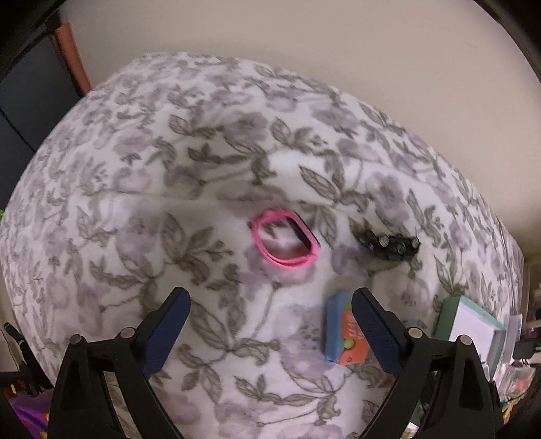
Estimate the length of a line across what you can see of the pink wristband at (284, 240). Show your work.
Actual size ≈ 6.3 cm
Edges: (263, 212), (303, 265)
Size in the image = √((303 − 263)² + (265 − 212)²) = 66 px
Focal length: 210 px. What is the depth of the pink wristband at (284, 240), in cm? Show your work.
Depth = focal length × actual size ÷ size in the image = 210 × 6.3 ÷ 66 = 20.0 cm
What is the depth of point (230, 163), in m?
0.230
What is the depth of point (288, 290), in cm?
19.0
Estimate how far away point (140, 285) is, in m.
0.178
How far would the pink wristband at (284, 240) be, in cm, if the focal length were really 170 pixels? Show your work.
Depth = focal length × actual size ÷ size in the image = 170 × 6.3 ÷ 66 = 16.2 cm
